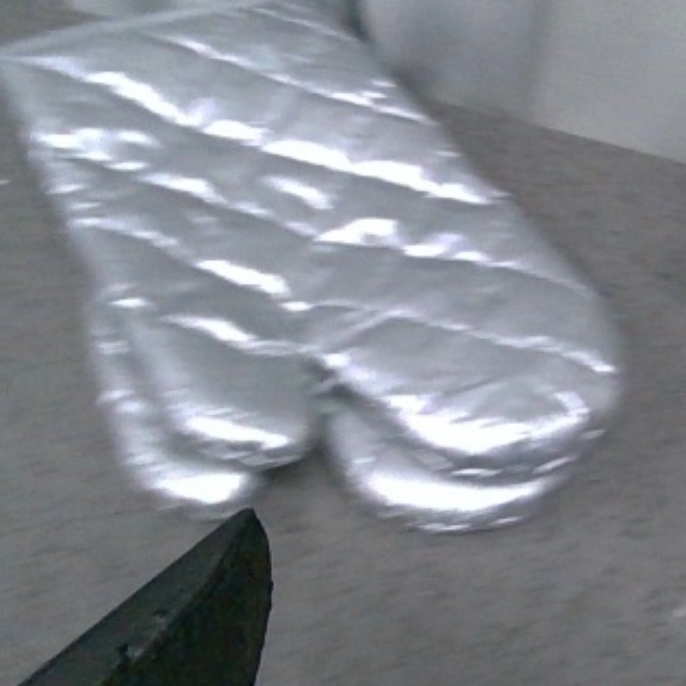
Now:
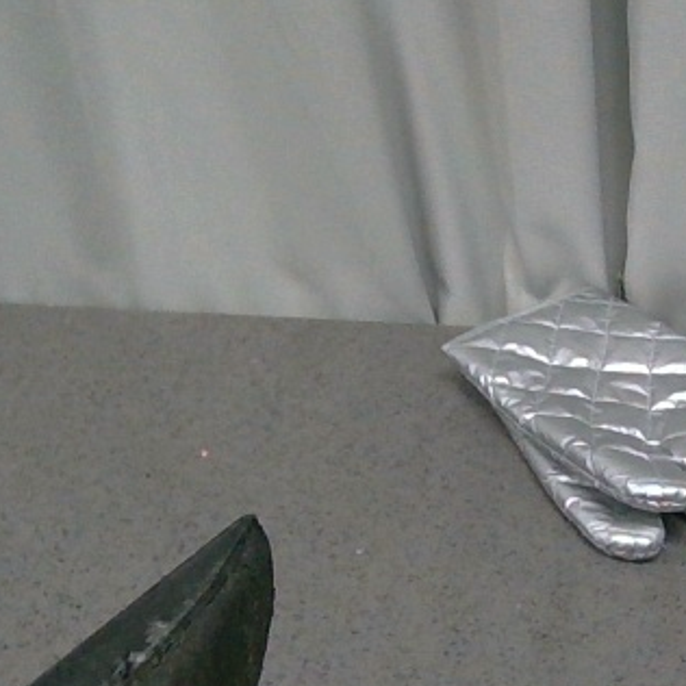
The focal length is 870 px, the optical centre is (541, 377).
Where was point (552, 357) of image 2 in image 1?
[185, 109]
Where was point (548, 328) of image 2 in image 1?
[193, 56]
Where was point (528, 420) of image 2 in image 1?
[77, 231]
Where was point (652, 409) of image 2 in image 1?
[319, 239]
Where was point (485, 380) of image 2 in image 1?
[38, 137]
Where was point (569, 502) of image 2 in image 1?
[111, 397]
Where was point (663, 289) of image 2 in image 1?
[418, 22]
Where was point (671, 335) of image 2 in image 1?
[402, 108]
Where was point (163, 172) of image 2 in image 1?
out of view
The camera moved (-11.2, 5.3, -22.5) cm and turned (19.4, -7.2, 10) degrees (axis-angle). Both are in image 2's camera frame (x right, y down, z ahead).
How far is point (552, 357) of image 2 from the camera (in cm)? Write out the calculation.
Same point in image 1: (185, 109)
Lens distortion: small
With the camera's turn undone = (185, 109) rotated by (-19.4, 7.2, -10) degrees = (304, 466)
Disparity in x = 304 - 552 = -248 px
Pixels from centre = 304 - 541 = -237 px
Depth = (focal length * move right - pixels from centre * move ahead) / disparity = (870 * (-11.2) - (-237) * (-22.5)) / (-248) = (-9744 - 5332.5) / (-248) = -15076.5 / (-248) = 60.8 cm
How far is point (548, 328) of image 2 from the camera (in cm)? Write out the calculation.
Same point in image 1: (193, 56)
Lens distortion: small
With the camera's turn undone = (193, 56) rotated by (-19.4, 7.2, -10) degrees = (308, 419)
Disparity in x = 308 - 548 = -240 px
Pixels from centre = 308 - 541 = -233 px
Depth = (focal length * move right - pixels from centre * move ahead) / disparity = (870 * (-11.2) - (-233) * (-22.5)) / (-240) = (-9744 - 5242.5) / (-240) = -14986.5 / (-240) = 62.4 cm
